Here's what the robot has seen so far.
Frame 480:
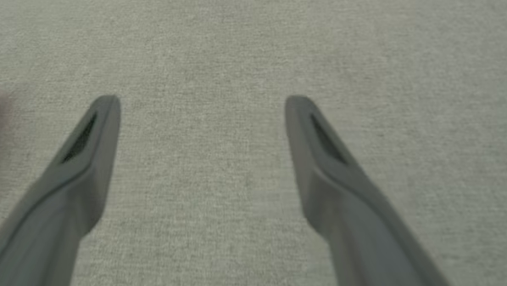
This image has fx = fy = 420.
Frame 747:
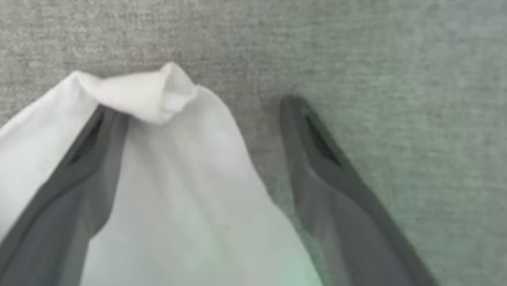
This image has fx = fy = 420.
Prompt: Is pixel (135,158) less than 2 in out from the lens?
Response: No.

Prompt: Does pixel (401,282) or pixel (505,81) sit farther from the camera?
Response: pixel (505,81)

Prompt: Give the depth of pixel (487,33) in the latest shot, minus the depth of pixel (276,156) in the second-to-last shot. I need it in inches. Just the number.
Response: -5.8

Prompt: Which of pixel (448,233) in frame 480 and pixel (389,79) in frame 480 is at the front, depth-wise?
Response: pixel (448,233) in frame 480

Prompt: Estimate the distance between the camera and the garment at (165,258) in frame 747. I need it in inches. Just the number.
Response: 4.1

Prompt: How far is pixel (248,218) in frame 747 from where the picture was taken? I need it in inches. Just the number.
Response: 4.0

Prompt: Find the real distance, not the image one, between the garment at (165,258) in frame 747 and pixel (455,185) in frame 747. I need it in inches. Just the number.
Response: 2.8

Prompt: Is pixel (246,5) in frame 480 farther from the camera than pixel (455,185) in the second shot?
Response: Yes.

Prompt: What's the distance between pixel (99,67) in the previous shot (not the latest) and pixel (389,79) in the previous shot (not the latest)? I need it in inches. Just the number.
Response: 8.2

